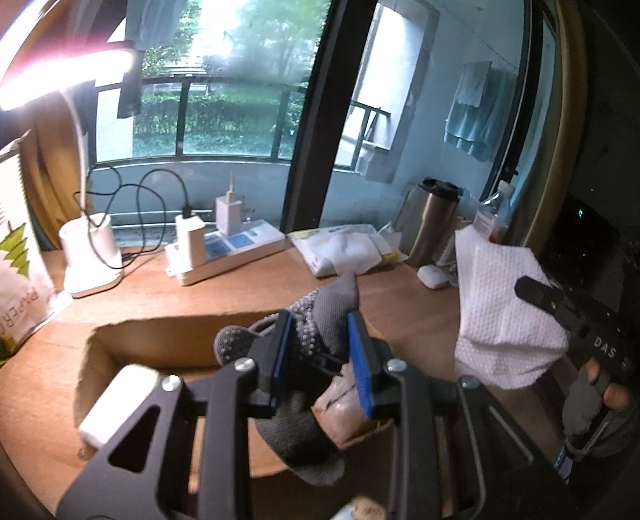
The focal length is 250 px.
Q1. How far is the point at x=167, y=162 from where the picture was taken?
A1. roughly 38.5 cm

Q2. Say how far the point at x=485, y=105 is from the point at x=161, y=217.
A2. roughly 183.1 cm

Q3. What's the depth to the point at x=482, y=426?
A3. roughly 4.5 cm

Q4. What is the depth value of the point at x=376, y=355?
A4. roughly 8.6 cm

